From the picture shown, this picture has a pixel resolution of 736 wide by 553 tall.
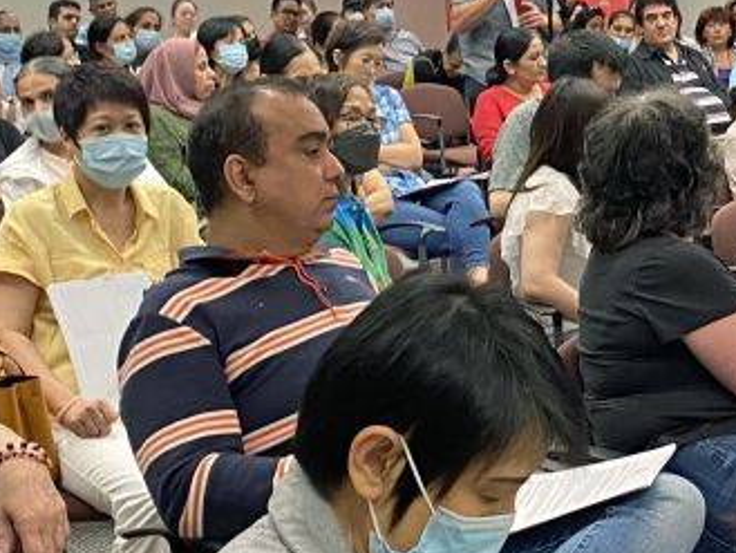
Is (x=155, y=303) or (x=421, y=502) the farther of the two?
(x=155, y=303)

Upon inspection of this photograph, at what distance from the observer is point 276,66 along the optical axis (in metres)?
6.99

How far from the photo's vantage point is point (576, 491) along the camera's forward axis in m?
2.57

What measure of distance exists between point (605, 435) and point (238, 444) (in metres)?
0.81

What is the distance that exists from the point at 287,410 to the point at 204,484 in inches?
7.8

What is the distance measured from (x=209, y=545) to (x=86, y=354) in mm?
1081

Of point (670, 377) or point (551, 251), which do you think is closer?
point (670, 377)

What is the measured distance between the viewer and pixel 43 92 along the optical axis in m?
6.07

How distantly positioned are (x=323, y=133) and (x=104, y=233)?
1.13 metres

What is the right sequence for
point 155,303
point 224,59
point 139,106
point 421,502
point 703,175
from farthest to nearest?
point 224,59, point 139,106, point 703,175, point 155,303, point 421,502

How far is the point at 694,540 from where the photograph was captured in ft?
8.46

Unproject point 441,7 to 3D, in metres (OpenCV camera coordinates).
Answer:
(0.86, -3.14, 19.63)

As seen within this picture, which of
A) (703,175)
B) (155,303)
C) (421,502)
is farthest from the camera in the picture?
(703,175)

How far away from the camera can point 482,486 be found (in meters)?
1.44

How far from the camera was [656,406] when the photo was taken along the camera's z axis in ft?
9.46

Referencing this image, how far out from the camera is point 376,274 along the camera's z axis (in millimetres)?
3953

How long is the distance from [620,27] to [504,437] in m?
10.0

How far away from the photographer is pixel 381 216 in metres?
5.29

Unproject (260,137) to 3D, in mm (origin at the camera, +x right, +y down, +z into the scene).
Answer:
(-162, -213, 2620)

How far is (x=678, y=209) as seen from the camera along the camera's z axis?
2975 mm

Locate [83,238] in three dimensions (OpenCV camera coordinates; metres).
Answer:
(-0.59, -0.08, 3.66)

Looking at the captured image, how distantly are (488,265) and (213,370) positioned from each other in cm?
330
